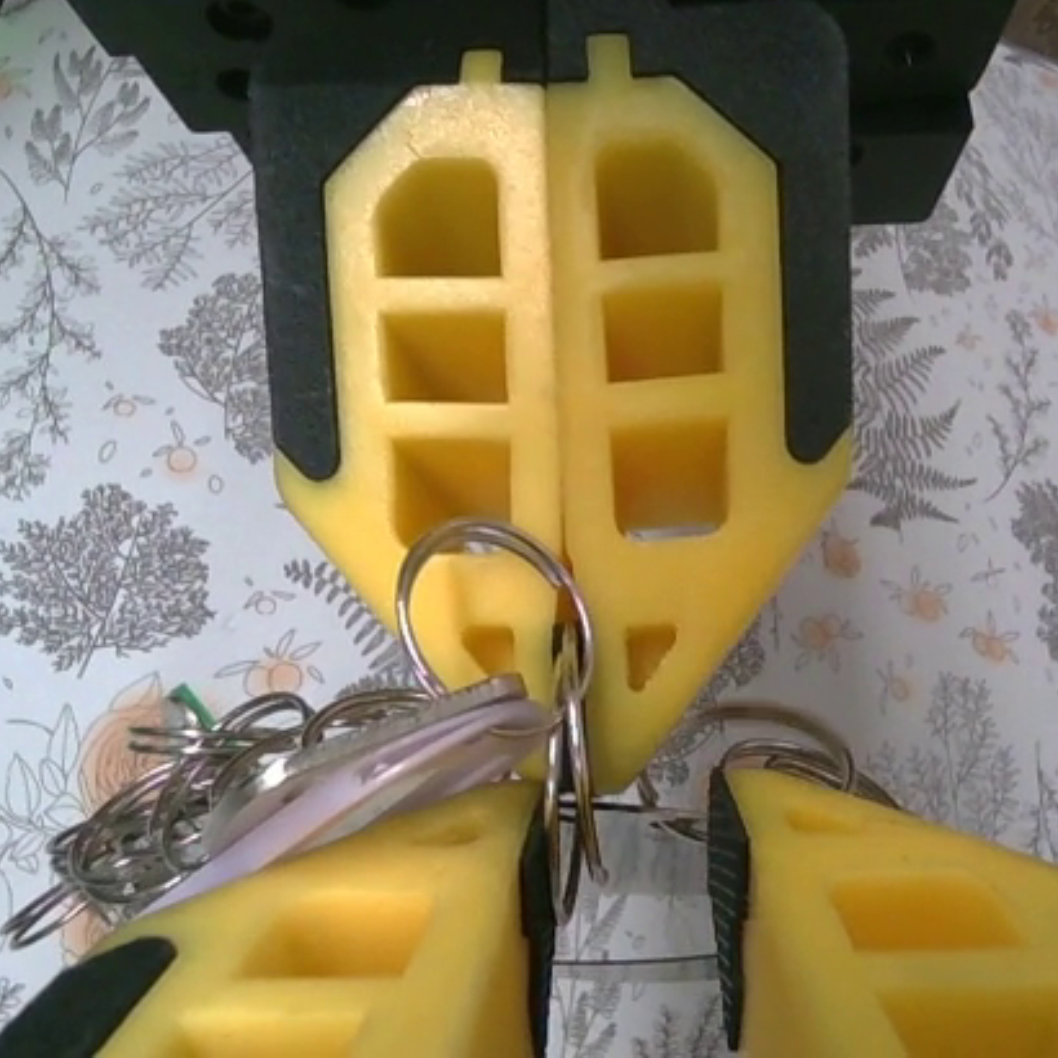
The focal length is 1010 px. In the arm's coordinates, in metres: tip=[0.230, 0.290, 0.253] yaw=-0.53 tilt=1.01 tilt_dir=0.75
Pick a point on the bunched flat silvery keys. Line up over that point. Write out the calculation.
Bunched flat silvery keys: at (370, 767)
Where the gripper would land: (284, 945)
Gap right in the picture ≈ -0.026 m (measured parallel to the ground, though from here the point appears right of the landing spot)
Gap up in the picture ≈ 0.001 m
Picture right, in the arm's axes = (cos(yaw), sin(yaw)) = (cos(-0.53), sin(-0.53)) = (0.863, -0.506)
Picture up, in the arm's axes = (-sin(yaw), cos(yaw)) = (0.506, 0.863)
Move = gap right × picture right + gap up × picture up = -0.026 × (0.863, -0.506) + 0.001 × (0.506, 0.863) = (-0.022, 0.014) m
Goal = tip + move = (0.230, 0.290) + (-0.022, 0.014) = (0.208, 0.304) m
Distance to move = √((-0.022)² + 0.014²) = 0.026 m
Lined up before the move (within 0.02 m)? 0.026 ≥ 0.02, so no
